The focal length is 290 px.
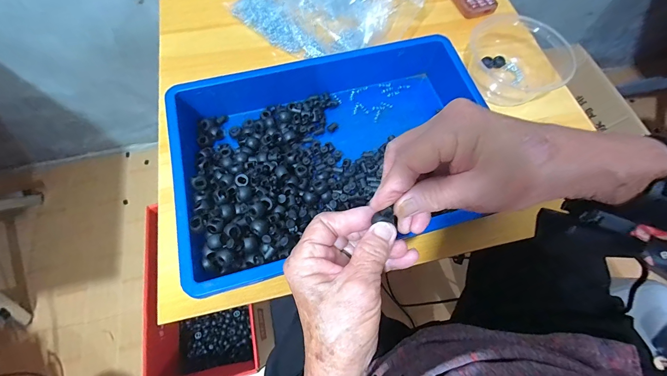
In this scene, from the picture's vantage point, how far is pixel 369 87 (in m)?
0.423

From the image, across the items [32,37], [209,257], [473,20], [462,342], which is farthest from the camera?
[32,37]

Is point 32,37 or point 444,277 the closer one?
point 32,37

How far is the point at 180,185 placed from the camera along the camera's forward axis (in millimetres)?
300

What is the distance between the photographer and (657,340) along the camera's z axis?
490 millimetres

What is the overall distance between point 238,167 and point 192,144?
0.072 metres

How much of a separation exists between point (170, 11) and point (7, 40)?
0.369 meters

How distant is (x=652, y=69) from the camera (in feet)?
3.676

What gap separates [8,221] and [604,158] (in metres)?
1.282

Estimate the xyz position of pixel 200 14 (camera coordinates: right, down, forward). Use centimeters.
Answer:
(-22.0, -28.8, 48.1)

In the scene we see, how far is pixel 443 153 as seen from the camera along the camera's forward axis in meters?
0.187

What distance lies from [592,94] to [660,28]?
1.354ft

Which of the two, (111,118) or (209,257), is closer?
(209,257)

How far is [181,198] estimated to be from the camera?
295mm

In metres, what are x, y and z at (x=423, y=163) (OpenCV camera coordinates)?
(0.061, -0.017, 0.196)

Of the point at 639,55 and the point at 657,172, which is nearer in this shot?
the point at 657,172

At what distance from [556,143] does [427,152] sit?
2.89 inches

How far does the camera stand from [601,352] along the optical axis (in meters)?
0.335

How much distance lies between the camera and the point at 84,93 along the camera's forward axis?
0.718 m

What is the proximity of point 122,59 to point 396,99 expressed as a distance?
654 mm

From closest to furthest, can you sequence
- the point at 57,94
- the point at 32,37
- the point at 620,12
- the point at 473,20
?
the point at 473,20
the point at 32,37
the point at 57,94
the point at 620,12

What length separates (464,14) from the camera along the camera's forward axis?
50.1cm

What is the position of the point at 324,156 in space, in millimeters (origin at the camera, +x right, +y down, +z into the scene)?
(-11, -40, 369)
